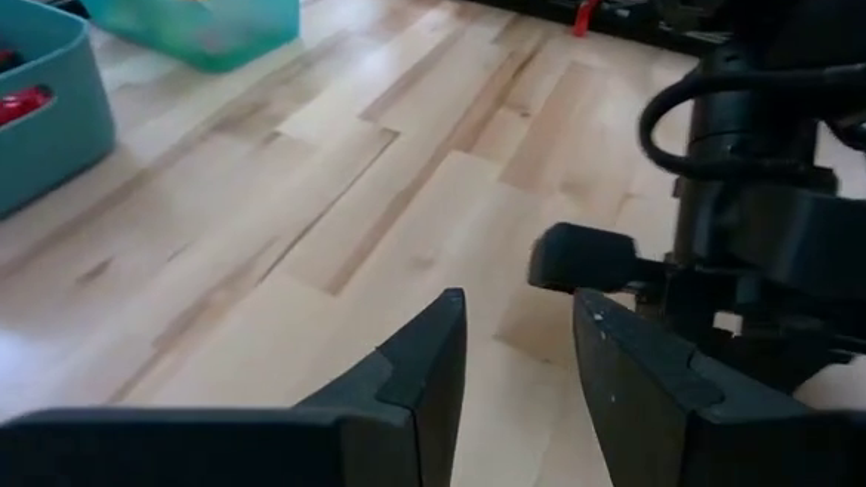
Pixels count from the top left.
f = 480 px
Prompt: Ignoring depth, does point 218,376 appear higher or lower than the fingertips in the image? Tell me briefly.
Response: Point 218,376 is lower in the image.

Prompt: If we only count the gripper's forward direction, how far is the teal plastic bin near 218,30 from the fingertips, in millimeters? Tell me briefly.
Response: The axial distance from the jaws to the teal plastic bin near 218,30 is 329 mm.

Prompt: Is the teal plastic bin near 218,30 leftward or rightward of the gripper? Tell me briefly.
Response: Compared with the jaws, the teal plastic bin near 218,30 is off to the left.

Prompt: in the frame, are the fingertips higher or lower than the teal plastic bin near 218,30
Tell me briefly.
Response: In the frame, the fingertips appear lower than the teal plastic bin near 218,30.

